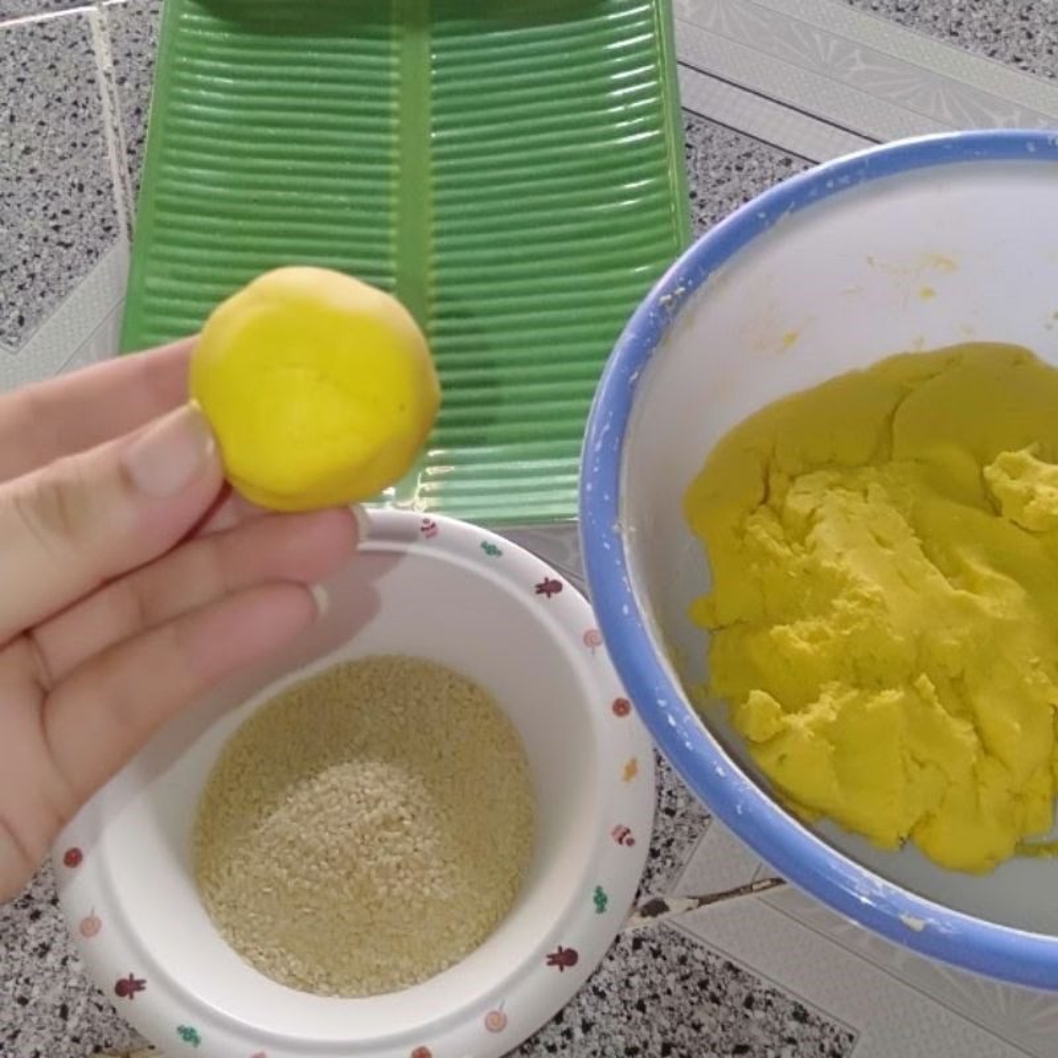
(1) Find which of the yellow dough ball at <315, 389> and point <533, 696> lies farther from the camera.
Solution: Point <533, 696>
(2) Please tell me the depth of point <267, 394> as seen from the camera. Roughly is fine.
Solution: 333 mm
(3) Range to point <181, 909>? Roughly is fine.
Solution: 375 mm
